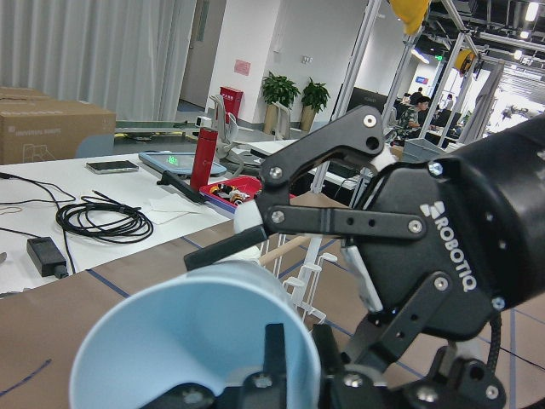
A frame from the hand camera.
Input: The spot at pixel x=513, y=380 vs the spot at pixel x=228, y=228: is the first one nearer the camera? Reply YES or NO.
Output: YES
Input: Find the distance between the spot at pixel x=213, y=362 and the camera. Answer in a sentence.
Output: The photo places the spot at pixel x=213, y=362 at a depth of 20.2 cm.
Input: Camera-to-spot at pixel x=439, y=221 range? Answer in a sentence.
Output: Relative to the camera, the spot at pixel x=439, y=221 sits at a depth of 17.3 cm.
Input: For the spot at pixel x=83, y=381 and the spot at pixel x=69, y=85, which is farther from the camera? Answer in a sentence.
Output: Ranking the spot at pixel x=83, y=381 and the spot at pixel x=69, y=85 by depth, the farther comes out as the spot at pixel x=69, y=85.
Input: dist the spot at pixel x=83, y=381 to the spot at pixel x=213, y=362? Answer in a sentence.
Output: The distance of the spot at pixel x=83, y=381 from the spot at pixel x=213, y=362 is about 7.1 cm.
